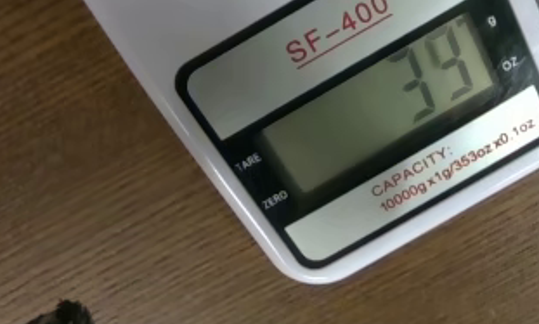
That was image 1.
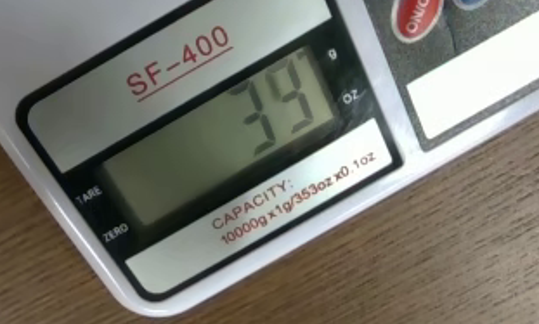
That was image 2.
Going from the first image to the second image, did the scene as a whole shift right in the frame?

no

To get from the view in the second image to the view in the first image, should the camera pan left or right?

left

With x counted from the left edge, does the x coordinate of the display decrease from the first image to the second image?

yes

